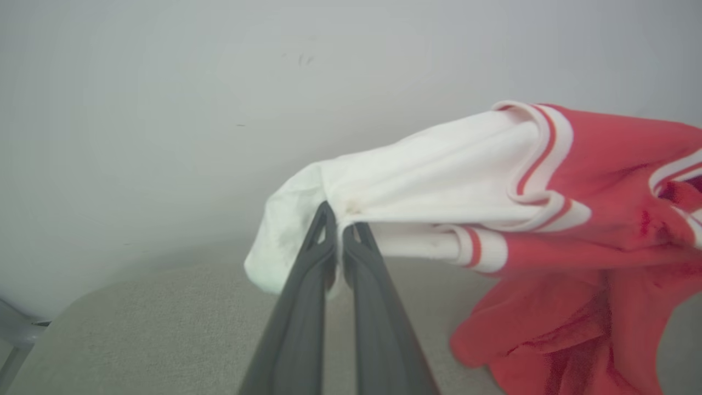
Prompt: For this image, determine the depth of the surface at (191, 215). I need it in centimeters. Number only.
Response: 52.1

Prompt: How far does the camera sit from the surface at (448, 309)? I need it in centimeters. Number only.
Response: 34.1

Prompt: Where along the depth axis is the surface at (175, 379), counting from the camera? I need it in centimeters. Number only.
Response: 26.7

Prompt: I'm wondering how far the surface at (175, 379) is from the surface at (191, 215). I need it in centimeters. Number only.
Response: 31.9

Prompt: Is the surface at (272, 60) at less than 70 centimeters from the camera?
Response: yes

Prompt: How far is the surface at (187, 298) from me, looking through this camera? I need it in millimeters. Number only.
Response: 342

